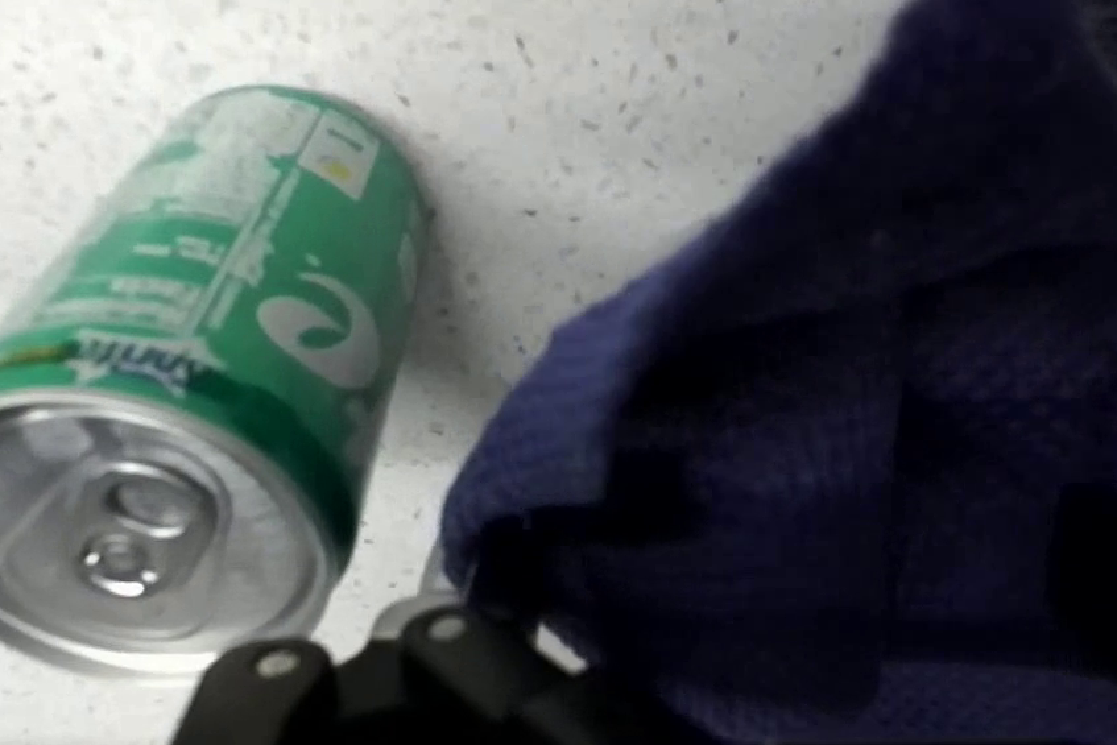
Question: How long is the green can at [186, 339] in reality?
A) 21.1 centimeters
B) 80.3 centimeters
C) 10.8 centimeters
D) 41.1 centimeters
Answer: C

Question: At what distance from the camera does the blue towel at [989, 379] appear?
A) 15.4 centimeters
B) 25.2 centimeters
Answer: A

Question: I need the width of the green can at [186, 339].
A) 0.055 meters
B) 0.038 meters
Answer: A

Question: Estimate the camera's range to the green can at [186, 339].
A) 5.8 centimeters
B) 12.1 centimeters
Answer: B

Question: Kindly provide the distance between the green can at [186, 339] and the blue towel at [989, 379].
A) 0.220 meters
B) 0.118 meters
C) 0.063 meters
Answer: B

